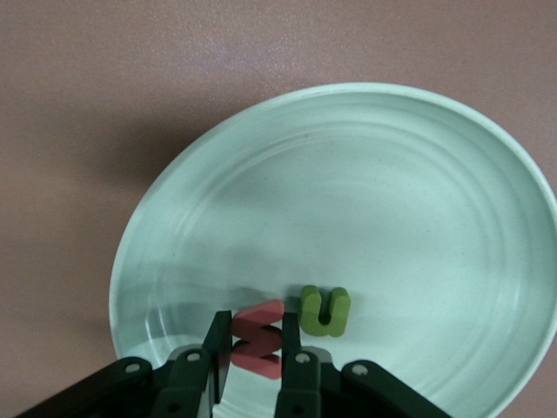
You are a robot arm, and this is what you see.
Q: What's the extra depth of pixel (346, 251) beyond pixel (247, 51)? Answer in inches.
A: 0.9
Q: what is distance of the green plate at pixel (410, 201) to the camera
Answer in inches.
A: 6.0
Q: Estimate the distance between the camera and pixel (324, 24). Answer in inches.
A: 5.3
Q: How far from the camera would you say pixel (165, 325) is? Answer in inches.
A: 6.2
Q: How much distance separates the camera from pixel (16, 301)? Answer in inches.
A: 6.3
Q: From this vantage point, how far off is pixel (149, 181)? Answer in inches.
A: 5.8
Q: How far away from the viewer does pixel (326, 211) sit? Answer in inches.
A: 6.0
